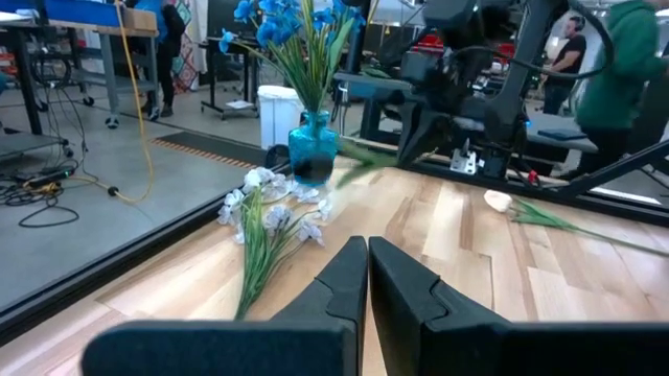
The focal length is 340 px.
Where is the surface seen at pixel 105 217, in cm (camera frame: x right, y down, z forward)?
(-138.8, 16.0, 200.2)

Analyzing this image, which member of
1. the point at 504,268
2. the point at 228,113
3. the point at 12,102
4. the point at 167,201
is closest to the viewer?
the point at 504,268

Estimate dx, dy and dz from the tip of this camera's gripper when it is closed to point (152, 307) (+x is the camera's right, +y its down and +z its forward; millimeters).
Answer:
(-179, 87, 195)

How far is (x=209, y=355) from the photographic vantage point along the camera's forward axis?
0.04 m

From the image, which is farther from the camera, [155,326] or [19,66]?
[19,66]

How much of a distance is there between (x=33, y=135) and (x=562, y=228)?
12.077ft

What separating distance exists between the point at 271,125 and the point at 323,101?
2911 mm

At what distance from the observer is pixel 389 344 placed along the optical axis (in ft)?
0.26

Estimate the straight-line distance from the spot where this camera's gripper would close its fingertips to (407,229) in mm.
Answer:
404

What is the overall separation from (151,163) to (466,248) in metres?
2.97

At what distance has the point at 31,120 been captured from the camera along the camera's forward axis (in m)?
2.76

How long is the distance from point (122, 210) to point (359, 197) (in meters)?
2.05

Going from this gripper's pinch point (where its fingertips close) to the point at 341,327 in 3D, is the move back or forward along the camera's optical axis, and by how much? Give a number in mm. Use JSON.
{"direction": "back", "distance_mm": 74}

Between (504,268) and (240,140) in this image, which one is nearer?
(504,268)

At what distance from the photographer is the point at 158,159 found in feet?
9.74

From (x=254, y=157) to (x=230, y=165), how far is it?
12.65 inches

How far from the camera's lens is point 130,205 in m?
2.18

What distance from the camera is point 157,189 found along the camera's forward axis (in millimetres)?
2430

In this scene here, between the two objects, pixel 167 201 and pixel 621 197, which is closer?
pixel 621 197

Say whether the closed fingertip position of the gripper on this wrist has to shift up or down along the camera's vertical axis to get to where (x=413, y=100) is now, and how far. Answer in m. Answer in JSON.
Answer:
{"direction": "up", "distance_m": 0.141}

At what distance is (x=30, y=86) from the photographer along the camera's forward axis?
2.65m

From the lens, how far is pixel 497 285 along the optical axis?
0.40m

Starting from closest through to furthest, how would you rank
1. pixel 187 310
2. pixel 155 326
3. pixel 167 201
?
pixel 155 326, pixel 187 310, pixel 167 201

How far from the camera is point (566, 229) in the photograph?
561 mm

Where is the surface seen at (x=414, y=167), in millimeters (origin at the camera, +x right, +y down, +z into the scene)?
(169, -52, 746)

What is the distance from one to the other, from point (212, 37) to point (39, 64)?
181.3 cm

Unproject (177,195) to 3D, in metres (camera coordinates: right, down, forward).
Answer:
(-1.131, 0.034, 2.379)
